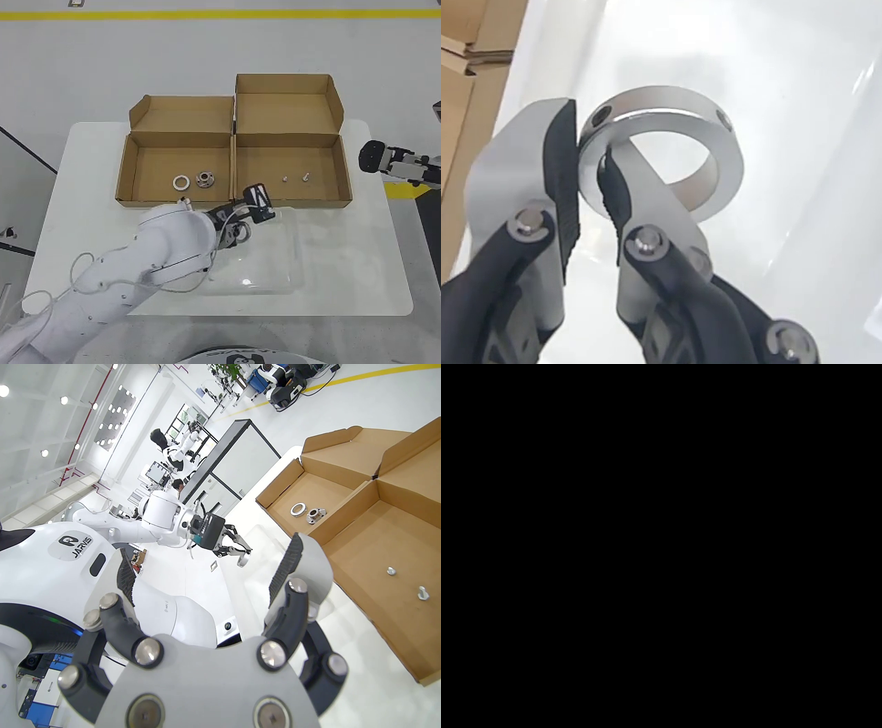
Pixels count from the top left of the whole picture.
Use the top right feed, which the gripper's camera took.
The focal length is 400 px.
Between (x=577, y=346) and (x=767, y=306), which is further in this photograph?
(x=577, y=346)

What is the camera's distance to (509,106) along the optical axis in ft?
0.91

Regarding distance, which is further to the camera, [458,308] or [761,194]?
[761,194]

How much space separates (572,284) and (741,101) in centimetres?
18.9

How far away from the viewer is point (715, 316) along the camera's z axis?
0.08 metres

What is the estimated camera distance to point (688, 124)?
119mm

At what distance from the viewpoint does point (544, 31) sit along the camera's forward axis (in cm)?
26.0

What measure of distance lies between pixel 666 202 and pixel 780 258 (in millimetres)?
217

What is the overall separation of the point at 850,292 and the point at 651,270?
25.5 cm

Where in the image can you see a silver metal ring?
[651,107]

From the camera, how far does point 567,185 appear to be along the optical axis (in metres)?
0.11

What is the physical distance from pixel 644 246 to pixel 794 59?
0.21m

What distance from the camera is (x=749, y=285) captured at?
1.011ft

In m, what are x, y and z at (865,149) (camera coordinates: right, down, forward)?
(0.126, -0.021, 0.269)

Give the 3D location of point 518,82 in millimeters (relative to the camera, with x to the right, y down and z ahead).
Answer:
(-102, -72, 271)

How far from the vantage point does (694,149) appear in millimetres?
280

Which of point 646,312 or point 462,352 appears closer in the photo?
point 462,352

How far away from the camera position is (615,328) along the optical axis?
32.8 cm
